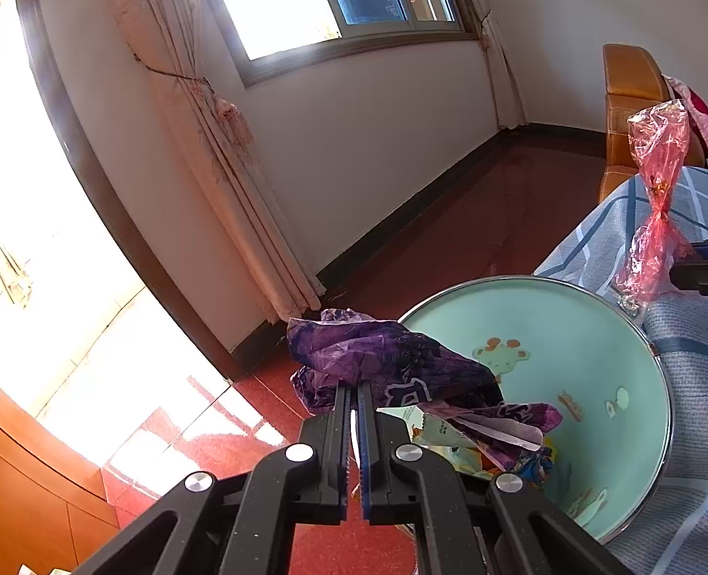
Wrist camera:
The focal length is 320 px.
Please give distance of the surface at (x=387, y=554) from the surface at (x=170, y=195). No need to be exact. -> 1.07 metres
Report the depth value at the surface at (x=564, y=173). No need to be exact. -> 1.60 metres
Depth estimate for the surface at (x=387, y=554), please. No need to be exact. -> 0.54 metres
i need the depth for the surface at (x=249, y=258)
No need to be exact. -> 0.91 metres
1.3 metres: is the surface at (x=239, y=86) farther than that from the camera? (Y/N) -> N
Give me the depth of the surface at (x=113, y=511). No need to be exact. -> 0.78 metres
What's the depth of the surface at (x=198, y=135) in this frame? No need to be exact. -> 0.69 metres
